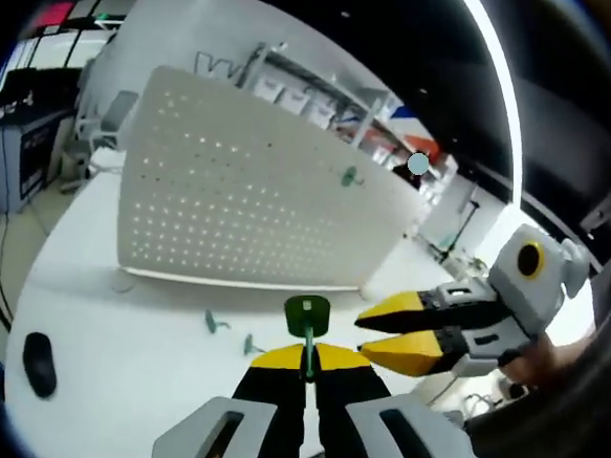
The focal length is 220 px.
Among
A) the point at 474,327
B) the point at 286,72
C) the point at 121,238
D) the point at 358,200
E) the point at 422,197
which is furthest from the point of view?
the point at 286,72

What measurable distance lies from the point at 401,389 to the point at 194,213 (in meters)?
0.583

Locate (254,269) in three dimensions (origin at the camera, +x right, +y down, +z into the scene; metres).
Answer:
(-0.112, 0.088, 0.470)

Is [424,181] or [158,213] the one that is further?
[424,181]

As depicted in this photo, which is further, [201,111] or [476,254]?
[476,254]

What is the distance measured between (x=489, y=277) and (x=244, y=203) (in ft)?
1.190

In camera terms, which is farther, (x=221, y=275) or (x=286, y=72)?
(x=286, y=72)

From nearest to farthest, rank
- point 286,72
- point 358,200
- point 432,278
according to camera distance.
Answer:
point 358,200, point 432,278, point 286,72

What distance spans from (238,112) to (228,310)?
35.4 cm

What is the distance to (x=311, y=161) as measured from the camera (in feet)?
1.259

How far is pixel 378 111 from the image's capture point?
2502mm

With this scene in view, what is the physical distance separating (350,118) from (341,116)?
0.174 metres

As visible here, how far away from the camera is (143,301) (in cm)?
30.4

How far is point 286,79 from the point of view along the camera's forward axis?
226.8 centimetres

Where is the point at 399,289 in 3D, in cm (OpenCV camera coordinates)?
(40.9, 25.9, 87.8)

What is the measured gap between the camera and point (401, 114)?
3359 millimetres

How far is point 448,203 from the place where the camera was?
4663 mm

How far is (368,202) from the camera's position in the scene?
19.82 inches

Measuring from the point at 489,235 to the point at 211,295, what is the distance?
602.4cm

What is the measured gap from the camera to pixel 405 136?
3.666 m

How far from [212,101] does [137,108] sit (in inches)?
4.43

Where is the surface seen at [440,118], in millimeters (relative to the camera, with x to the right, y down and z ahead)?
(2345, -1953, 3021)

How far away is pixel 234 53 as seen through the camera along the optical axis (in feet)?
6.193
